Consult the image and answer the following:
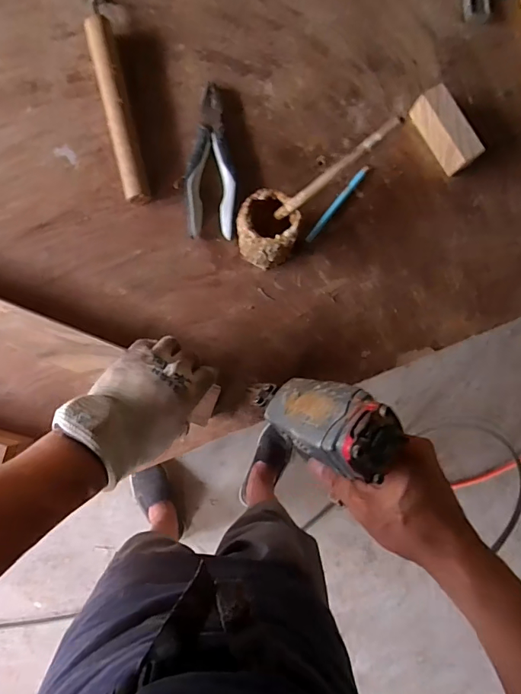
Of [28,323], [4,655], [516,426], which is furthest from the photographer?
[516,426]

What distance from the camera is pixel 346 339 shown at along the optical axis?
0.57 meters

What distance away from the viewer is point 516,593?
0.32m

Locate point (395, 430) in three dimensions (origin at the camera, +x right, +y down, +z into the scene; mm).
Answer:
(100, 62, 326)

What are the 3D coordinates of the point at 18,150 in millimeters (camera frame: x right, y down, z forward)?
(-310, -252, 566)

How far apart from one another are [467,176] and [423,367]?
0.89 m

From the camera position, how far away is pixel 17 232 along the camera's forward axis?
22.04 inches

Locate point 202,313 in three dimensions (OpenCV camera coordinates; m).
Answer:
(-0.075, -0.043, 0.565)

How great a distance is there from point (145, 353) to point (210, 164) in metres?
0.28

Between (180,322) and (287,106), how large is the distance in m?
0.33

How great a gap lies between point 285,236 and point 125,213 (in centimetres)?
22.3

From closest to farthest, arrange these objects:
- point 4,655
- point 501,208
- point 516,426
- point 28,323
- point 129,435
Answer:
point 129,435
point 28,323
point 501,208
point 4,655
point 516,426

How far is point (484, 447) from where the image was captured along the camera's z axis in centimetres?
147.1

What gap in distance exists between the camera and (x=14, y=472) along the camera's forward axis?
1.060ft

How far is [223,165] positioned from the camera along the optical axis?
56.1 cm

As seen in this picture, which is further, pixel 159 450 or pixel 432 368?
pixel 432 368

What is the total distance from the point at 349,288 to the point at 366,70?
0.31 metres

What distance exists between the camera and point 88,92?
577 mm

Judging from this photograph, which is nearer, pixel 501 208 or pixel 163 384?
pixel 163 384

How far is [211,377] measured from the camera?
456 millimetres

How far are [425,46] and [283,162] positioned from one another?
0.868 ft

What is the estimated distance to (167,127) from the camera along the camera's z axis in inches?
22.71

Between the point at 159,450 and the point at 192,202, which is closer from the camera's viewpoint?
the point at 159,450
